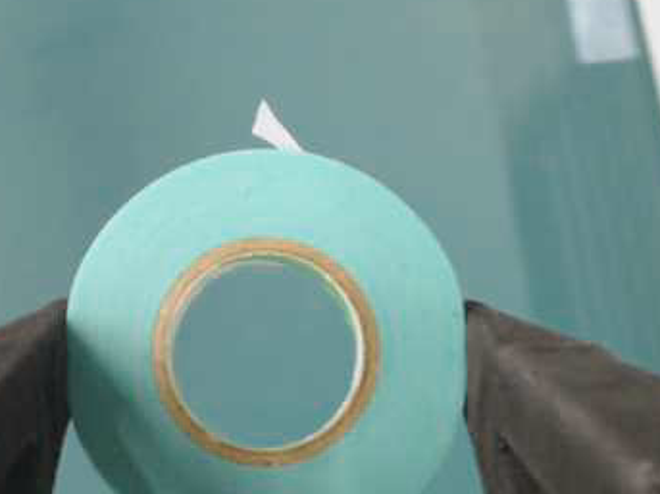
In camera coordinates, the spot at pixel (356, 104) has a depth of 39.1 centimeters.
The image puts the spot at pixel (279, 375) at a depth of 35.5 centimeters.
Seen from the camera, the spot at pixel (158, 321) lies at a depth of 15.9 centimeters.
